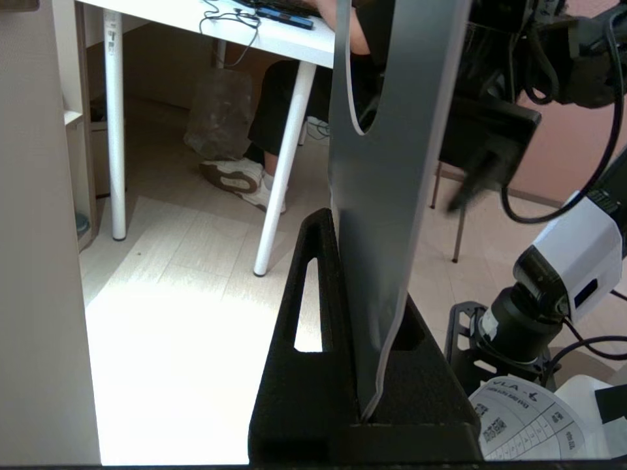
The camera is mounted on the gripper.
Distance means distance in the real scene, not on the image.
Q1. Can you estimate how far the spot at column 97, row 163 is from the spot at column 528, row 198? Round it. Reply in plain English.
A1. The Euclidean distance from the spot at column 528, row 198 to the spot at column 97, row 163 measures 2.2 m.

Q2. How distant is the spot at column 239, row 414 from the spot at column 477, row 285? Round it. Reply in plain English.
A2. Straight-line distance, the spot at column 477, row 285 to the spot at column 239, row 414: 1.1 m.

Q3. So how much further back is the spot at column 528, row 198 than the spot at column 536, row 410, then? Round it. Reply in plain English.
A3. The additional distance from the camera to the spot at column 528, row 198, beyond the spot at column 536, row 410, is 2.2 m.

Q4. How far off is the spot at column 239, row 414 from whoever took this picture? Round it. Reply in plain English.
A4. From where the picture was taken, the spot at column 239, row 414 is about 1.0 m away.

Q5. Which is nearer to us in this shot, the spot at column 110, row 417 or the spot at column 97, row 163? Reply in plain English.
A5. Between the spot at column 97, row 163 and the spot at column 110, row 417, the nearer to the camera turns out to be the spot at column 110, row 417.

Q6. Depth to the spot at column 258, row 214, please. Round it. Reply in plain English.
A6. The distance from the camera to the spot at column 258, row 214 is 1.6 m.

